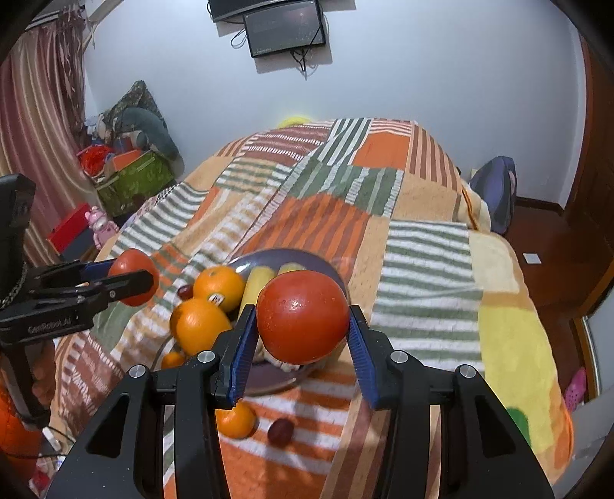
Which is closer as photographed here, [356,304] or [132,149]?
[356,304]

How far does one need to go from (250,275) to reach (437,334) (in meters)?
0.22

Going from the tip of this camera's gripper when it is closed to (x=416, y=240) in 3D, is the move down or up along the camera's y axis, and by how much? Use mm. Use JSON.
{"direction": "up", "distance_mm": 56}

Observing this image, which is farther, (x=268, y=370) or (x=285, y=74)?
(x=285, y=74)

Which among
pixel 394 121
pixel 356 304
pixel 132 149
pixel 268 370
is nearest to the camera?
pixel 268 370

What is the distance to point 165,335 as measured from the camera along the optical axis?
0.26m

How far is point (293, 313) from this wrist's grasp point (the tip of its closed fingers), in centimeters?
3.5

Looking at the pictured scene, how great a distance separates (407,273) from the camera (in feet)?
0.88

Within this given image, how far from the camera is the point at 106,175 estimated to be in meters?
1.11

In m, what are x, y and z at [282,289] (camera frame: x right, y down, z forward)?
(-0.008, 0.015, 0.104)

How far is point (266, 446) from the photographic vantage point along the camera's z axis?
150 millimetres

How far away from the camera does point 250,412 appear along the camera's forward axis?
0.17 m

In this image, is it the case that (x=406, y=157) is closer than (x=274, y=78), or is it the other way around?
(x=406, y=157)

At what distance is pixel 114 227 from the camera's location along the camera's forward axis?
834 mm

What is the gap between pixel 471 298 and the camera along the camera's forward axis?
0.21m

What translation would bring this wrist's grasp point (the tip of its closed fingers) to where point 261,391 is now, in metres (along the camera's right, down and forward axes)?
(-0.034, 0.081, 0.049)

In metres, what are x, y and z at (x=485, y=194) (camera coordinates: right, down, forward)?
(1.012, -0.330, 0.970)

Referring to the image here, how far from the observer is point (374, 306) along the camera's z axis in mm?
235

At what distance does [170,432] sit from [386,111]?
145.1cm

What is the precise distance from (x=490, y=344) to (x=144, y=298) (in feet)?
1.11

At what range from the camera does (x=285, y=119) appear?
1219 mm

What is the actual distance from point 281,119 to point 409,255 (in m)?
1.25

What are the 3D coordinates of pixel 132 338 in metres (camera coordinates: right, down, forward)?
(-0.229, 0.115, 0.249)

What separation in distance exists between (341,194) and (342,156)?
0.524 ft

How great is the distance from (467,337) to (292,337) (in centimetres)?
21.3

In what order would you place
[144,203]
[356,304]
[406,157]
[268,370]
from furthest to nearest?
[144,203] > [406,157] > [356,304] > [268,370]

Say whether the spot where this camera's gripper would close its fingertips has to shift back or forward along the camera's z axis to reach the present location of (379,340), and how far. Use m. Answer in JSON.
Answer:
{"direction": "back", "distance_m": 0.042}
